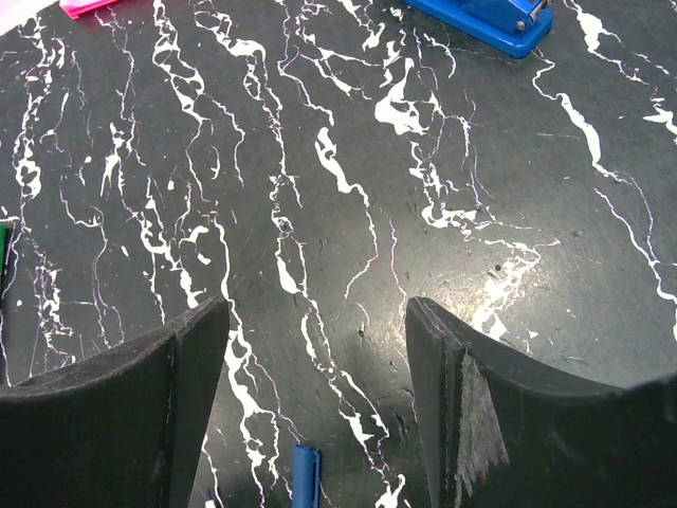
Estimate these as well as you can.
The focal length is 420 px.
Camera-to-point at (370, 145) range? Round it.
0.27 metres
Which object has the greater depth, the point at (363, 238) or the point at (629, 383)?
the point at (363, 238)
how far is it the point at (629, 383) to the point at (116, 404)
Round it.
0.23 metres
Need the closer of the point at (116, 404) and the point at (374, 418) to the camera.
the point at (116, 404)
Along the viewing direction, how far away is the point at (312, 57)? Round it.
0.30 metres
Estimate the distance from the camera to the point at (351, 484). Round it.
0.23 metres
